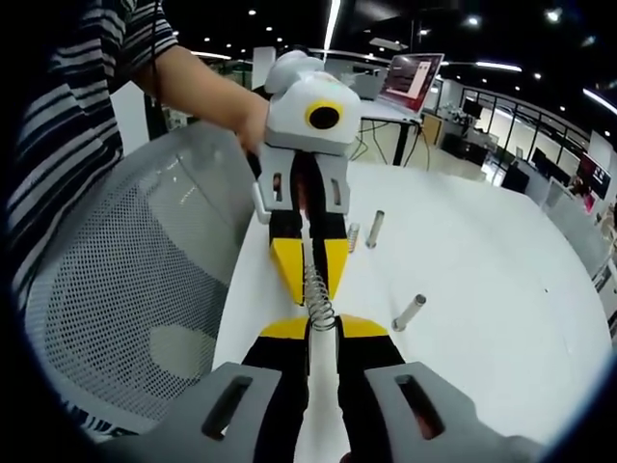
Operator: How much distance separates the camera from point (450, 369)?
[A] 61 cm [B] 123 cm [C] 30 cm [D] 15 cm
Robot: [D]
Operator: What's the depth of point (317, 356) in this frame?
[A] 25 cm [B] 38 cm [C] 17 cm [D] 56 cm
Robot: [C]
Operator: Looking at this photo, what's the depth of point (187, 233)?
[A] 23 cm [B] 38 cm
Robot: [A]
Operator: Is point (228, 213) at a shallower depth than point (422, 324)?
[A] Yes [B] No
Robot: [B]
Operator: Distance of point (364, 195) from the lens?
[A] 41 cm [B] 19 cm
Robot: [A]
